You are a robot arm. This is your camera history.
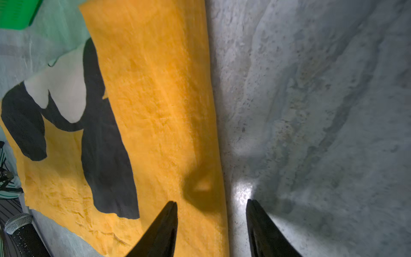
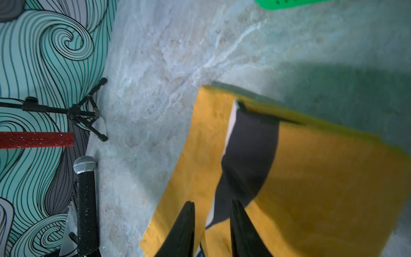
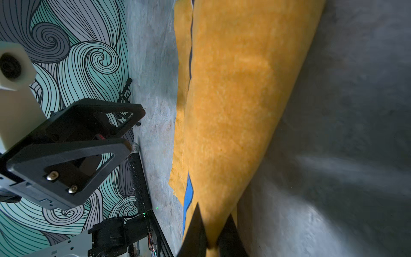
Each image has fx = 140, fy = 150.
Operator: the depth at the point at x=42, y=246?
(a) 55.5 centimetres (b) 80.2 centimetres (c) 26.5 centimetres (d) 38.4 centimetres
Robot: a
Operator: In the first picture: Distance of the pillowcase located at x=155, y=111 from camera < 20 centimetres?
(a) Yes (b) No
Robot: a
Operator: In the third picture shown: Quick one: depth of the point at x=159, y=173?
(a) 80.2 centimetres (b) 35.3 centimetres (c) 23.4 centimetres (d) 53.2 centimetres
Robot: b
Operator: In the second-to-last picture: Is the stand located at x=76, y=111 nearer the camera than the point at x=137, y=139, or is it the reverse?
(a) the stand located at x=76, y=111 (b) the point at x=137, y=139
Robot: b
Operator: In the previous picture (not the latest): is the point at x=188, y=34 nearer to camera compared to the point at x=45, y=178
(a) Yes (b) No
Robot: a
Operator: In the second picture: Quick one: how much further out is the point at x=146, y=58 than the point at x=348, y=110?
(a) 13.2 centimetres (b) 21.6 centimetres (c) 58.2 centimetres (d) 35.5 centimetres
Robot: b
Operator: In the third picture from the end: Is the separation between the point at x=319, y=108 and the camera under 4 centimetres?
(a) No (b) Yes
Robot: a
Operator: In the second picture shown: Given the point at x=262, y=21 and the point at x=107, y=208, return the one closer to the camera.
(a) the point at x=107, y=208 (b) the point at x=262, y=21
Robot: b
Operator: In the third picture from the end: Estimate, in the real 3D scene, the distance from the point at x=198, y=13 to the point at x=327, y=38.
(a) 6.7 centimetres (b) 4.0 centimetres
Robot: a
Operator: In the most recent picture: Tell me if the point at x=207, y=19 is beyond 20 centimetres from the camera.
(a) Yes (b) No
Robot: b
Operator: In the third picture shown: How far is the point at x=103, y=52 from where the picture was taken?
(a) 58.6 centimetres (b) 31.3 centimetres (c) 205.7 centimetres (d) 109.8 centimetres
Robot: a
